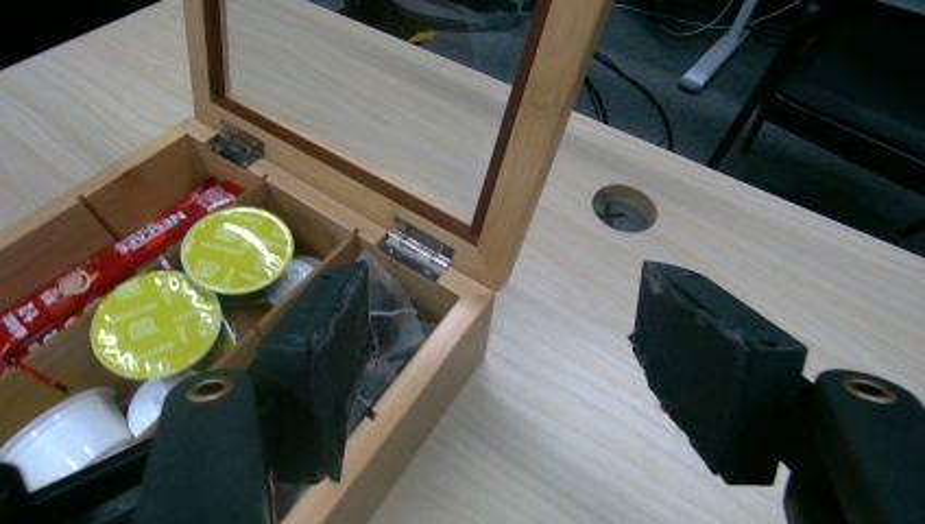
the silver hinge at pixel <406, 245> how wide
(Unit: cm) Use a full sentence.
The breadth of the silver hinge at pixel <406, 245> is about 1.8 cm.
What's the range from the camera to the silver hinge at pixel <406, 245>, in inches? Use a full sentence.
Seen from the camera, the silver hinge at pixel <406, 245> lies at a depth of 9.7 in.
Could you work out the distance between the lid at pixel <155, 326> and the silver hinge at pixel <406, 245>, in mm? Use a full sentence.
The lid at pixel <155, 326> and the silver hinge at pixel <406, 245> sit about 123 mm from each other.
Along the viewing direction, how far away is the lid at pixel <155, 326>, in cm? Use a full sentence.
From where the picture was taken, the lid at pixel <155, 326> is about 21.9 cm away.
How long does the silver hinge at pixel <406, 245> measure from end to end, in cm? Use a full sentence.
Judging from the image, the silver hinge at pixel <406, 245> is about 3.7 cm long.
